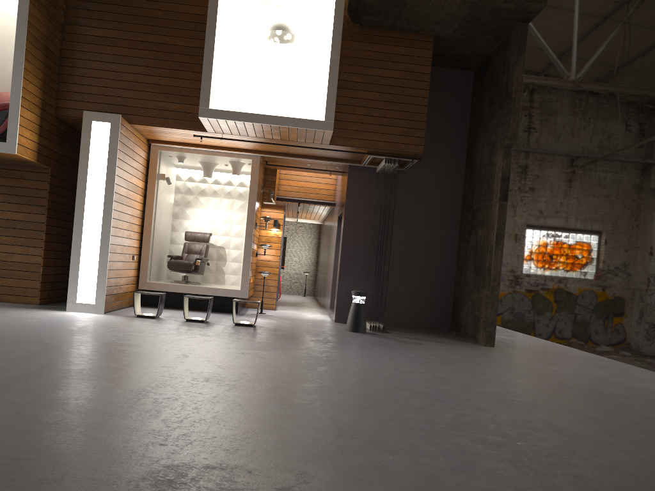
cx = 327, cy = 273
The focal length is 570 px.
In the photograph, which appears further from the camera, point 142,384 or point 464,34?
point 464,34

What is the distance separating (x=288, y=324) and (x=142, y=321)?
2.50 meters

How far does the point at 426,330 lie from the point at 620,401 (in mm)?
5659

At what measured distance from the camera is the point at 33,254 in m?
9.13

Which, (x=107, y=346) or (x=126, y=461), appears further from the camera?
(x=107, y=346)

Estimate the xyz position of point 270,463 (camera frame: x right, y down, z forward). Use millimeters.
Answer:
(-285, 954, 2851)

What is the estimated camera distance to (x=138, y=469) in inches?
103

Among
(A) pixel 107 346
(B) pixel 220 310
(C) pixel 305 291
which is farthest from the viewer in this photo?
(C) pixel 305 291

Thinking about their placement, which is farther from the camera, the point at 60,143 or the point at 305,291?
the point at 305,291

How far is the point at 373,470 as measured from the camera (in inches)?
113

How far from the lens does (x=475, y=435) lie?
3724 mm

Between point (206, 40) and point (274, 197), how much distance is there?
4411 mm

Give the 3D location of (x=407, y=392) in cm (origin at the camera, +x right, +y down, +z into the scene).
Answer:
(69, 103, 488)

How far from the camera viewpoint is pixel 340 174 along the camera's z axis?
1226 cm

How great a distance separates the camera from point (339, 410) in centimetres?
404

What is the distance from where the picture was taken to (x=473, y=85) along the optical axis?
10916 millimetres

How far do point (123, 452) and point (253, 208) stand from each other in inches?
318

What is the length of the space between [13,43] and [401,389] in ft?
27.7

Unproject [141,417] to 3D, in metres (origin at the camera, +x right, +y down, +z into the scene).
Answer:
(-1.13, 0.87, 3.43)

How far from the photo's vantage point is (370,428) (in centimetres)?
366

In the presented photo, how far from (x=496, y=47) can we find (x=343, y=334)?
561cm

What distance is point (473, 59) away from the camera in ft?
34.0

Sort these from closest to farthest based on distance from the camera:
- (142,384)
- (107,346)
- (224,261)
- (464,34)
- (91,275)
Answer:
(142,384), (107,346), (91,275), (464,34), (224,261)
